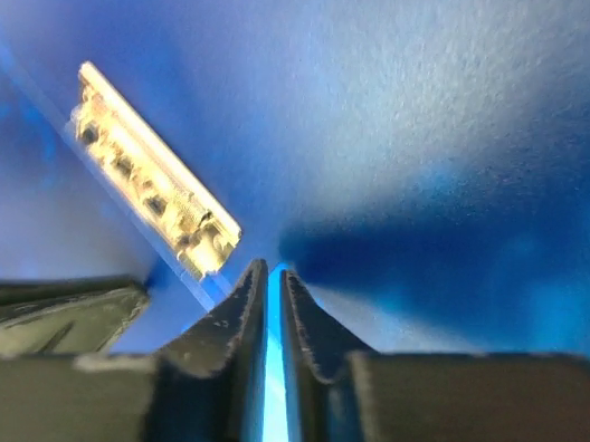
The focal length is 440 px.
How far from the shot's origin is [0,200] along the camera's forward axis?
0.952 ft

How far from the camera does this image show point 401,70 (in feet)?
0.405

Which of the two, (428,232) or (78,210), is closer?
(428,232)

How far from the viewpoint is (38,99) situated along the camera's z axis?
22.7 cm

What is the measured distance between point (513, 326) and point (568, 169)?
0.157 ft

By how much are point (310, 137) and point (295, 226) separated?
33 mm

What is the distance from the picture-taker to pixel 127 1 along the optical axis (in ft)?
0.559

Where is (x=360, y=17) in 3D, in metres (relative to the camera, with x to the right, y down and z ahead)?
(0.018, -0.058, 0.125)

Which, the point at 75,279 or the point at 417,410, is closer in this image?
the point at 417,410

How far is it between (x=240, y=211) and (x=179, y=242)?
0.043 m

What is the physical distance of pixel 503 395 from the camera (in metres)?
0.033

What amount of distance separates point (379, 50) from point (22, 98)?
208 millimetres

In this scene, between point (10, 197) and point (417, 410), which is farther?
point (10, 197)

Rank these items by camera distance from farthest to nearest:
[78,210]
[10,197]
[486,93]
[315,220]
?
[10,197] → [78,210] → [315,220] → [486,93]

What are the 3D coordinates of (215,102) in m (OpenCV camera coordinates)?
(-0.030, -0.045, 0.163)

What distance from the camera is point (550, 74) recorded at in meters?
0.106

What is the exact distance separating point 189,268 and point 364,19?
5.12 inches

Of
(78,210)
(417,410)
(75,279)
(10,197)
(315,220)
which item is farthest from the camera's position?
(10,197)

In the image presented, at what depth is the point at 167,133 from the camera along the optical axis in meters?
0.182

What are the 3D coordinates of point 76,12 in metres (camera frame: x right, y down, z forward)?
(-0.097, -0.093, 0.188)

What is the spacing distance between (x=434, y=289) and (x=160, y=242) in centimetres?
12.8

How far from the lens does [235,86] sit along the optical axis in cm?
15.6

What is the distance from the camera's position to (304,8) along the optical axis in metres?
0.133
